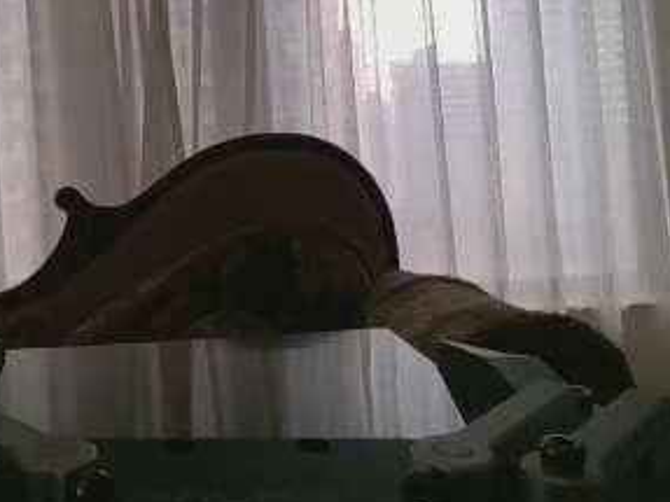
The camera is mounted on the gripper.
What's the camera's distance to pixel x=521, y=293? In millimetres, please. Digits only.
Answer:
2993
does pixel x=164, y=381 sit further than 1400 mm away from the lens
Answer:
no
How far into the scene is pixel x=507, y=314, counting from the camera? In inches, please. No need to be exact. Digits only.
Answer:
60
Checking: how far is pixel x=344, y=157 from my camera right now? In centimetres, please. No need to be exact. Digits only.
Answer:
230
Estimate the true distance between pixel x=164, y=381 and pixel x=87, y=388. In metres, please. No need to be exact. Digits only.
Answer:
0.07
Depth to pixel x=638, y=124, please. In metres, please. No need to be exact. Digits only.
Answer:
3.11
